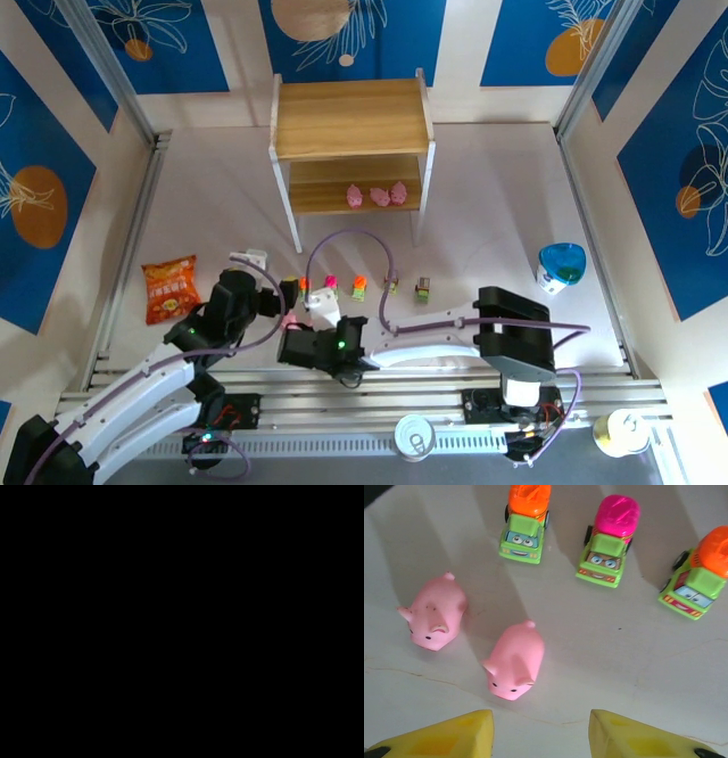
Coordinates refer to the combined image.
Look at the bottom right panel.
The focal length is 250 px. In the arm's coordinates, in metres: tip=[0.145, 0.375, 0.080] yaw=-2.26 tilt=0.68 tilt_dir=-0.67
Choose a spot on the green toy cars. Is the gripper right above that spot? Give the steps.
Green toy cars: pixel (522, 522)
Spot straight below the gripper: (543, 708)
Error right in the image: about -0.013 m
Error up in the image: about 0.114 m
Image right, in the arm's axes = (cos(yaw), sin(yaw)) = (cos(-2.26), sin(-2.26)) = (-0.636, -0.772)
Image up, in the arm's axes = (-sin(yaw), cos(yaw)) = (0.772, -0.636)
Move = error right * image right + error up * image up = -0.013 * (-0.636, -0.772) + 0.114 * (0.772, -0.636) = (0.096, -0.062) m
Goal = tip + move = (0.145, 0.375) + (0.096, -0.062) = (0.241, 0.313) m
Length of the move = sqrt(0.096^2 + (-0.062)^2) = 0.114 m
Lined up (within 0.02 m)? 0.114 >= 0.02, so no
